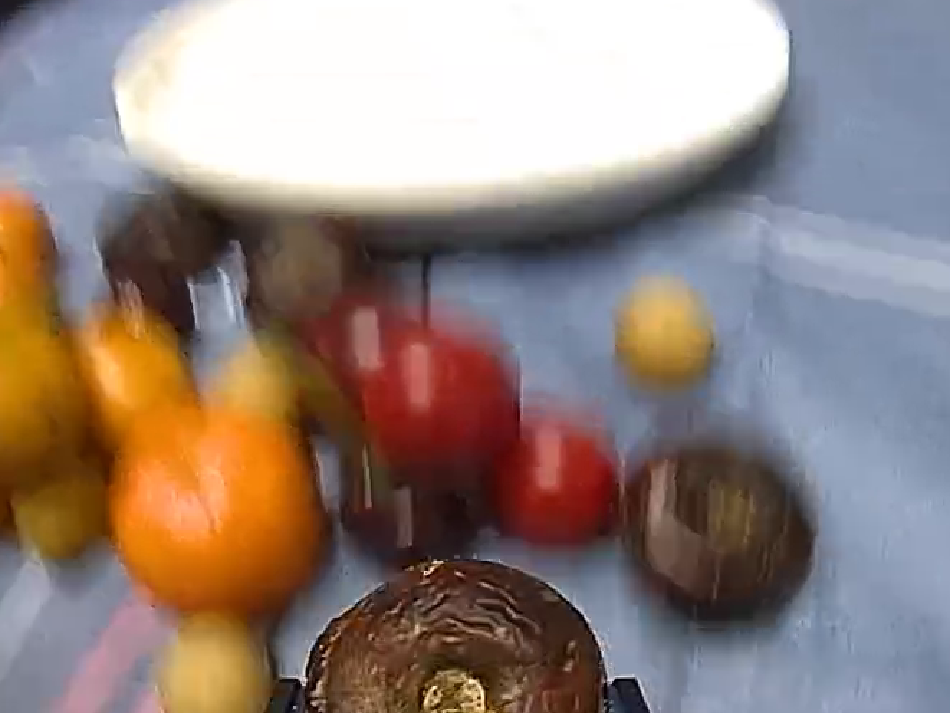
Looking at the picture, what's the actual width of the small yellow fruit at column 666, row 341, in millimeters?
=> Looks like 25 millimeters.
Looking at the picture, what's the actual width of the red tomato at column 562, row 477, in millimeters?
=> Looks like 25 millimeters.
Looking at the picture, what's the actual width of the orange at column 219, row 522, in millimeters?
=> Looks like 44 millimeters.
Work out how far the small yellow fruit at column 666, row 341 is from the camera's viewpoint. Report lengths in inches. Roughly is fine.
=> Somewhere near 8 inches.
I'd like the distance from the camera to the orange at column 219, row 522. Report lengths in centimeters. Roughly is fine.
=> 17 centimeters.
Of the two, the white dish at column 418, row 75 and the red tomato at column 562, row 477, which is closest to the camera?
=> It's the red tomato.
